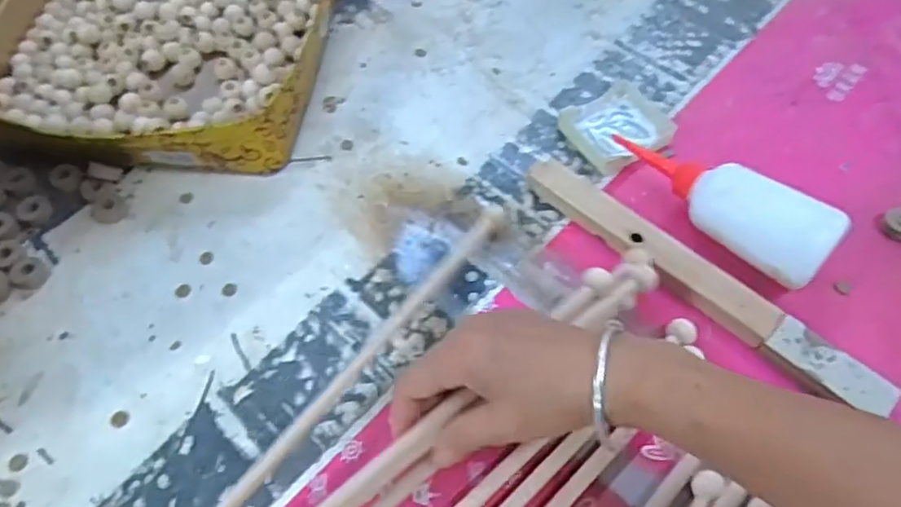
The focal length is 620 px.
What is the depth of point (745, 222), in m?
0.444
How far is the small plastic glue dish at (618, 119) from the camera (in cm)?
54.5
